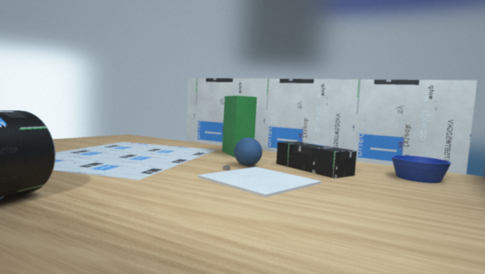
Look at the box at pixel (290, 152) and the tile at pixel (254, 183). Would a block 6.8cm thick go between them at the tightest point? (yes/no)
no
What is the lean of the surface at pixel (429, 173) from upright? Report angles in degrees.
19 deg
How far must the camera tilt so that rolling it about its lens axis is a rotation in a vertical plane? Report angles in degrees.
5 deg
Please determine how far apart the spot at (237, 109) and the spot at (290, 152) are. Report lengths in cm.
12.6cm
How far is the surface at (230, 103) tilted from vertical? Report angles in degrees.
0 deg
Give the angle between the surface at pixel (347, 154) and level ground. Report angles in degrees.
89 deg
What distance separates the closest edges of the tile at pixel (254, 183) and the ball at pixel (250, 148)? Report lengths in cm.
1.1cm
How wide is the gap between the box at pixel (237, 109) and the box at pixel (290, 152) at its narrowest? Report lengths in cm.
6.7cm
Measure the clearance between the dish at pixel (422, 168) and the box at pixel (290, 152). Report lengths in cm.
5.6cm
